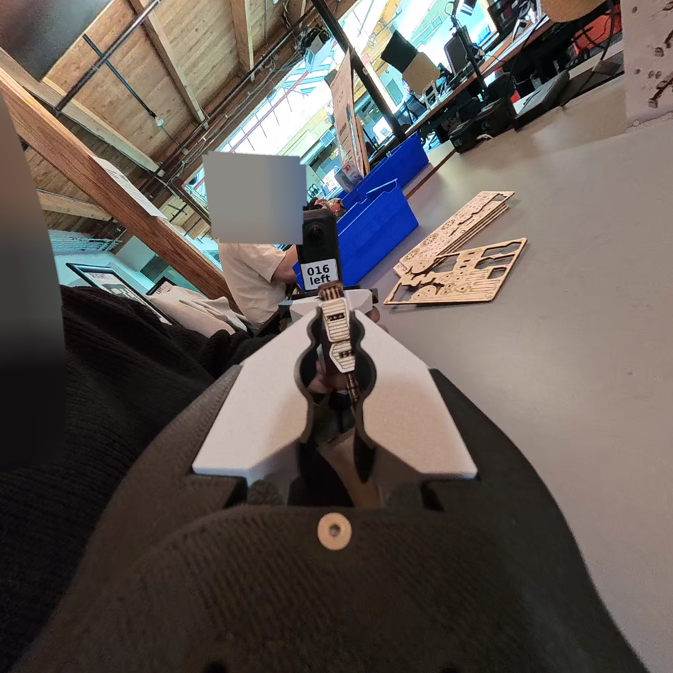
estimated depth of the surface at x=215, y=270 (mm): 1873
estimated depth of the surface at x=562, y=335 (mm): 203
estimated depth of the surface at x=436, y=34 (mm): 4316
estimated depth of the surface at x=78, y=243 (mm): 4382
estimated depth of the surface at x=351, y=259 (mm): 593
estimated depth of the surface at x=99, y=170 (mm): 1570
